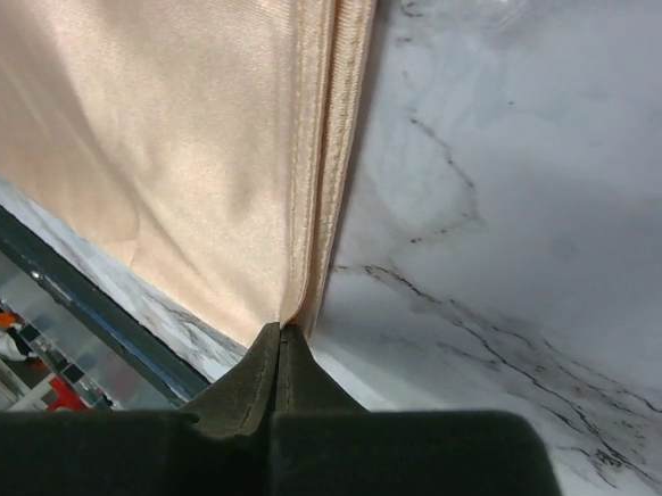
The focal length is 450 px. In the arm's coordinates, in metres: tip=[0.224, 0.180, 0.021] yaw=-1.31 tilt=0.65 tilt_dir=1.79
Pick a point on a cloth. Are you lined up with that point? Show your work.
Cloth: at (182, 130)
Going straight down, the gripper lands at: (297, 318)
Offset right in the image ≈ -0.035 m
Offset up in the image ≈ 0.061 m
Image right, in the arm's axes = (cos(yaw), sin(yaw)) = (cos(-1.31), sin(-1.31)) = (0.258, -0.966)
Image up, in the arm's axes = (-sin(yaw), cos(yaw)) = (0.966, 0.258)
Move = offset right · image right + offset up · image up = -0.035 · (0.258, -0.966) + 0.061 · (0.966, 0.258) = (0.050, 0.050) m
Goal = tip + move = (0.224, 0.180) + (0.050, 0.050) = (0.274, 0.230) m
Distance to move = √(0.050² + 0.050²) = 0.071 m
Lined up (within 0.02 m)? 0.071 ≥ 0.02, so no
